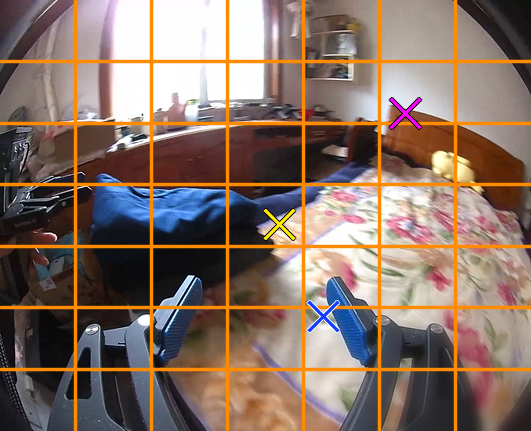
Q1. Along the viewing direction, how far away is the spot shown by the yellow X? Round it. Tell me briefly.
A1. Its depth is about 50 cm.

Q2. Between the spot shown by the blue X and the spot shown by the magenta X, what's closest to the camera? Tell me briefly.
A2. The spot shown by the blue X is nearer.

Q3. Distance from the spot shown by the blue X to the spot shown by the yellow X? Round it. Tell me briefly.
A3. It's about 27 cm.

